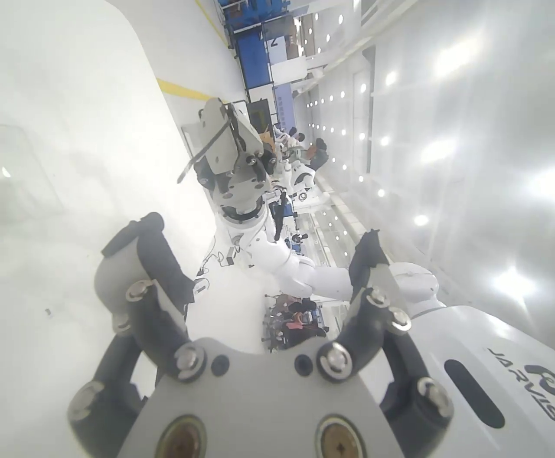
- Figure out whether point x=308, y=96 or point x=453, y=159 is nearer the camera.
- point x=453, y=159
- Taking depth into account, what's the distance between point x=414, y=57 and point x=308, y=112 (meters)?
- 3.23 metres
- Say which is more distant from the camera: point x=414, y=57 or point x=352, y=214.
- point x=352, y=214
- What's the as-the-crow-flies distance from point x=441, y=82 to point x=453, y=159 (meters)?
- 1.41 metres
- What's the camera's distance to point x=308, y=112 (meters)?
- 6.67 metres
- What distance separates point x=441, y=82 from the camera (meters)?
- 3.51 metres
